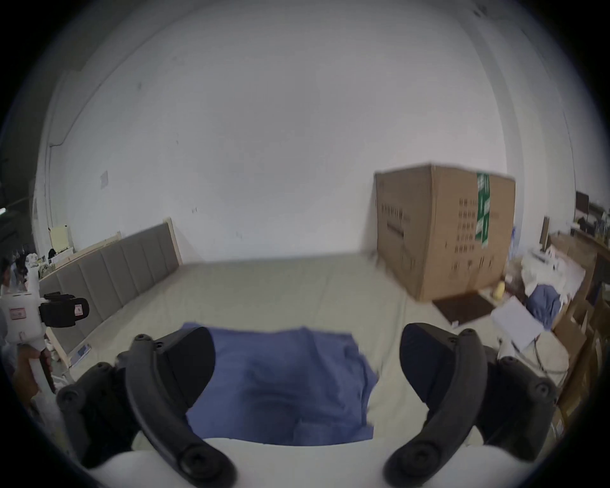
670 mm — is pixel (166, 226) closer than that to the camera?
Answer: no
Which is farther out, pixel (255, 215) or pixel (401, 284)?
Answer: pixel (255, 215)
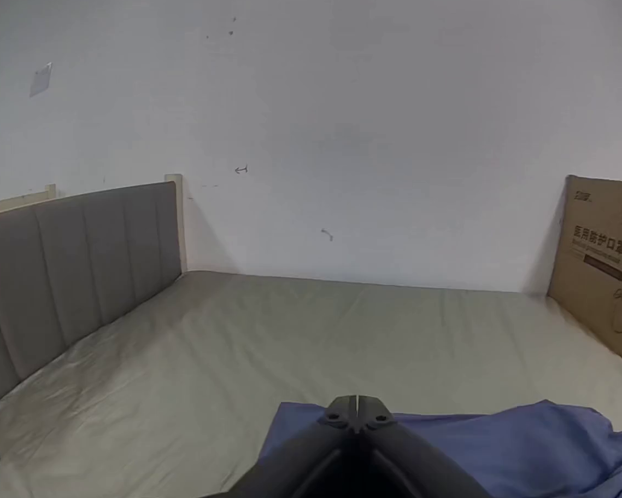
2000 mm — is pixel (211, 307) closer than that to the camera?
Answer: yes
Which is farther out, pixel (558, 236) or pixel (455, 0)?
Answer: pixel (558, 236)
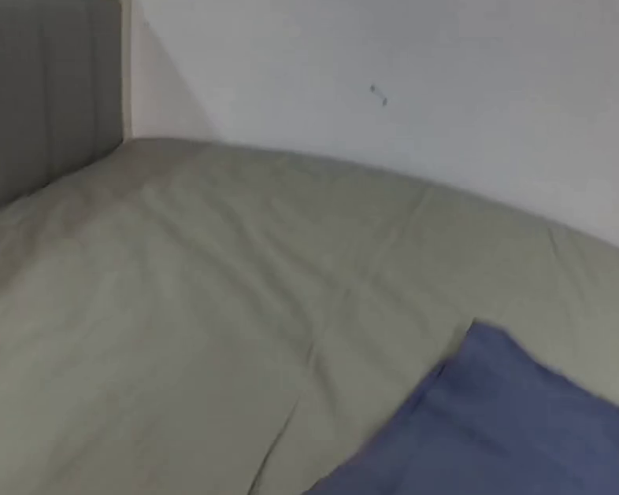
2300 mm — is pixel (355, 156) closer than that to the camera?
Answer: yes
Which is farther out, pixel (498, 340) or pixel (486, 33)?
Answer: pixel (486, 33)
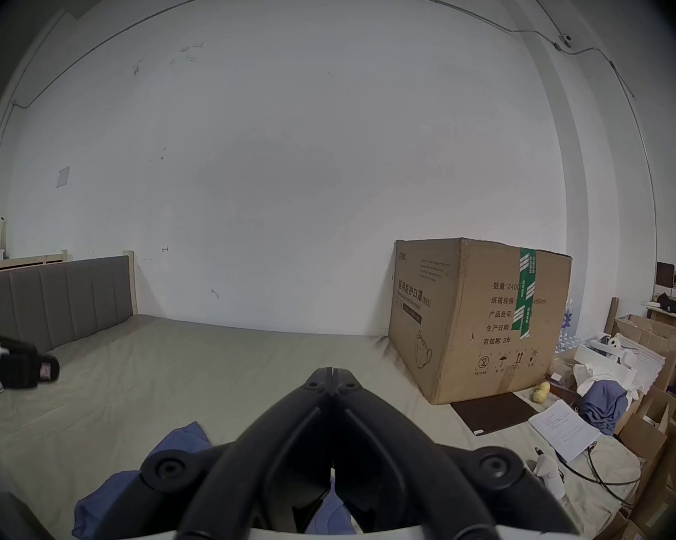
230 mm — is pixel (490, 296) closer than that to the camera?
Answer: no
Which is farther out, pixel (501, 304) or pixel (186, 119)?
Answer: pixel (186, 119)
